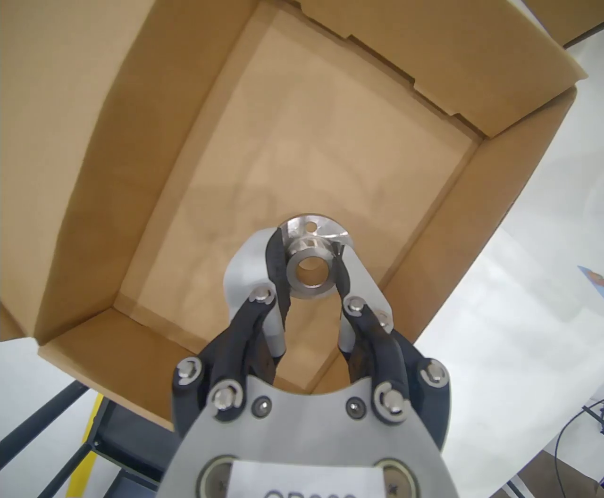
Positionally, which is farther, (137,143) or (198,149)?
(198,149)

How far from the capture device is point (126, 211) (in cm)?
15.5

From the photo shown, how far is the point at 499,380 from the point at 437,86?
29.4 cm

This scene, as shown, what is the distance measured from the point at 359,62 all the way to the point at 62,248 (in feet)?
0.76

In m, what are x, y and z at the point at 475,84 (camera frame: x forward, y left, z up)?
(0.143, -0.121, 0.115)

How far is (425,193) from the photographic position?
0.18 m

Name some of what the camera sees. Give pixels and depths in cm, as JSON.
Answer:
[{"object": "silver flanged bushing", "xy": [308, 269], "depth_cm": 14.2}]

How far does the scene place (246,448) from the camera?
5.1 cm

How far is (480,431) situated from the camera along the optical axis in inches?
9.67

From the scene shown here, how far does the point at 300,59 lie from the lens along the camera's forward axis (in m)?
0.16

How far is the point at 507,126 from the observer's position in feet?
0.49

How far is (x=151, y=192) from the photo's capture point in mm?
168

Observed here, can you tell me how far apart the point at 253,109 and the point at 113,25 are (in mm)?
90

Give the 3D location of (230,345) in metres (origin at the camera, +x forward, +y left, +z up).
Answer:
(0.075, 0.023, -0.032)

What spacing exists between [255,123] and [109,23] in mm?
95

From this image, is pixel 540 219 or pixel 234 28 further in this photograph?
pixel 540 219

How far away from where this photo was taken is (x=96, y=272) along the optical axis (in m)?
0.15

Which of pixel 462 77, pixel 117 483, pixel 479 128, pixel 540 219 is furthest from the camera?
pixel 117 483
